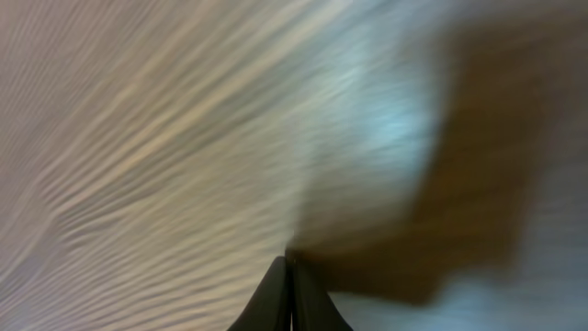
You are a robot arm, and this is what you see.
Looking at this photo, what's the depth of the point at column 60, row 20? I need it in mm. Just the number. 117
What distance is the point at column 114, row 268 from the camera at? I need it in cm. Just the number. 14.4
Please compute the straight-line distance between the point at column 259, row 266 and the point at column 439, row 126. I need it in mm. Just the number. 72
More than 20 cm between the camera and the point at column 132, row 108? Nope.
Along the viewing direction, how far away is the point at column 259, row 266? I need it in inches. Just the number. 4.0
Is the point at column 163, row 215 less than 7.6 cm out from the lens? Nope.
